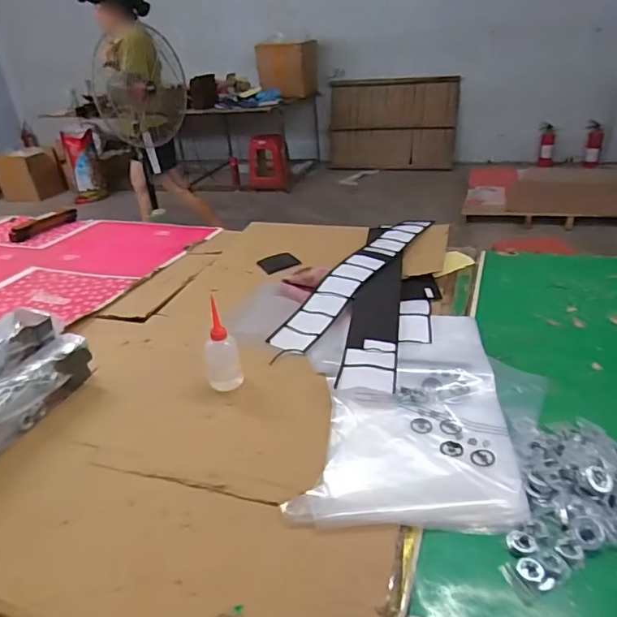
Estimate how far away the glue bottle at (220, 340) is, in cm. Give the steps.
Endpoints: (211, 297), (230, 391)
Real size ~ 16.8 cm
Size in pixels = sqrt((230 - 211)**2 + (391 - 297)**2) = 96 px
Focal length ~ 500 px
Distance = focal length * real size / size in pixels = 500 * 16.8 / 96 = 87.5 cm
